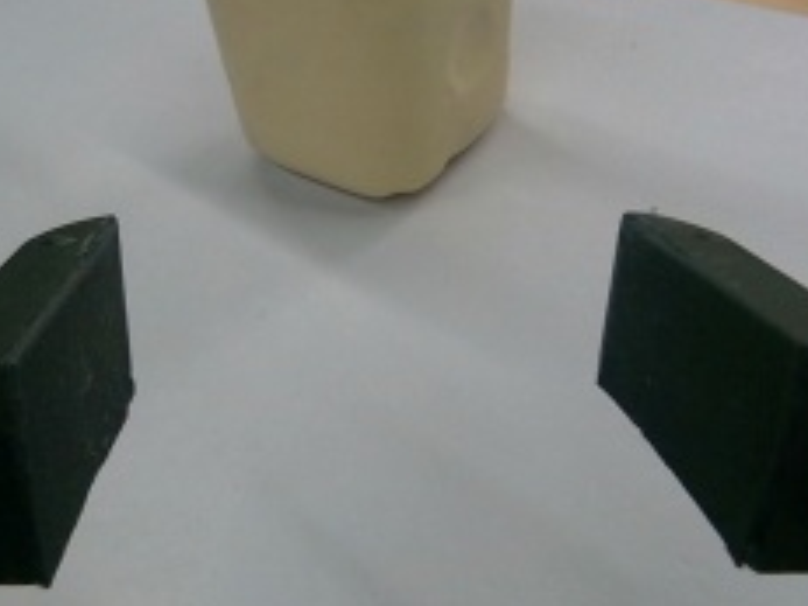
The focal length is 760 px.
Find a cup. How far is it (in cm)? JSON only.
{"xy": [355, 15], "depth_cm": 21.4}
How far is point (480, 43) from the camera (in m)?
0.25
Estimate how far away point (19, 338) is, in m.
0.07
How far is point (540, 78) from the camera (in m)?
0.31
